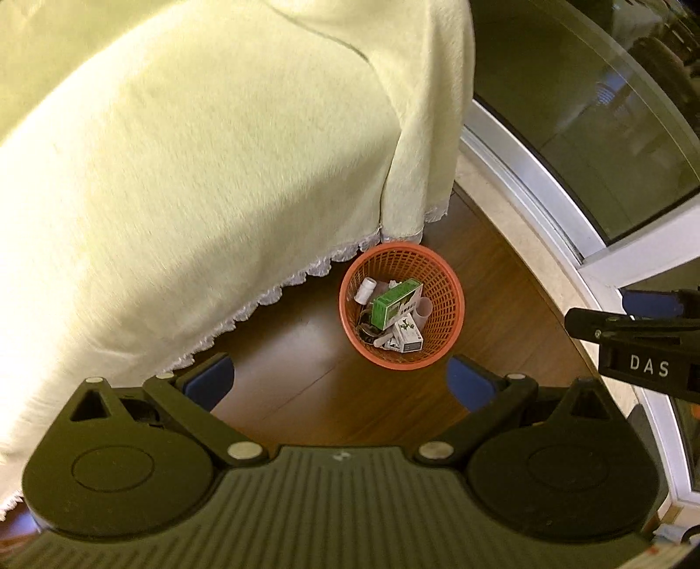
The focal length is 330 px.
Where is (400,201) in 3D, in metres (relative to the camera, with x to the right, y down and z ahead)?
(0.081, -0.120, 0.465)

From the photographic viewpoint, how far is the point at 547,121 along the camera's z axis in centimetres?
62.3

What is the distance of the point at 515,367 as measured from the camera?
2.180ft

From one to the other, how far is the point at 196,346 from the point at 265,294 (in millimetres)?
161

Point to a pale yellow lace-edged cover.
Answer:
(175, 197)

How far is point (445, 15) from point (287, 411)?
0.695 meters

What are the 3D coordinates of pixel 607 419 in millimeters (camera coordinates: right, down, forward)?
(72, 38, 62)

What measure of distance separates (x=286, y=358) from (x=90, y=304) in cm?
42.3

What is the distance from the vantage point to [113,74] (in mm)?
355

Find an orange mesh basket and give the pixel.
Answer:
(446, 341)

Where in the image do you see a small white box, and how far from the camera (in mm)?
(407, 338), 571 mm

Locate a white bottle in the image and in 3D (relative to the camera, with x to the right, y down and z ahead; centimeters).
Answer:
[365,291], at (3.8, 1.6, 59.9)

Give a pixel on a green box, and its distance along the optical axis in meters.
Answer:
(395,303), 0.575 meters

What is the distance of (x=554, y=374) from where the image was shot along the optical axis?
26.04 inches

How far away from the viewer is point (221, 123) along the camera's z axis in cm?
32.5

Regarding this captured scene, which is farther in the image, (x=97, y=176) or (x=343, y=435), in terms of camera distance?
(x=343, y=435)

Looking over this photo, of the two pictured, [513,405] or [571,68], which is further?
[571,68]

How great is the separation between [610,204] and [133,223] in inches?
36.63

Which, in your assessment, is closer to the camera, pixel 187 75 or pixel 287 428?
pixel 187 75

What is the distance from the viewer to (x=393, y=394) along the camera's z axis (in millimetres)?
636

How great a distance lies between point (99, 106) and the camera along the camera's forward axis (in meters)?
0.335

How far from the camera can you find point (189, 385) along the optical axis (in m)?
0.097
